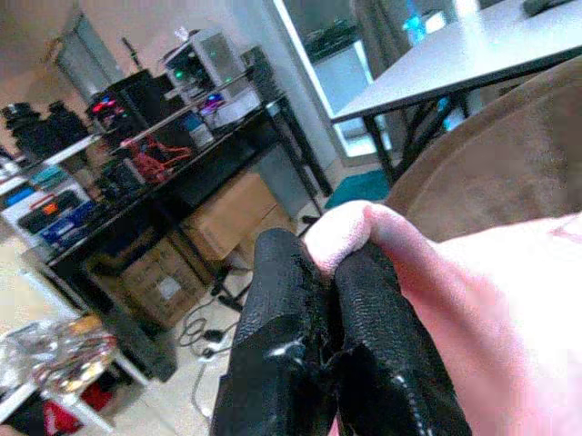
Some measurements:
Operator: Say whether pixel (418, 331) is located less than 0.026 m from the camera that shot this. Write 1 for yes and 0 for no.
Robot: 0
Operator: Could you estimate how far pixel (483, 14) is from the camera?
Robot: 1.060 m
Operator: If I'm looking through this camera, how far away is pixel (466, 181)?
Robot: 0.551 m
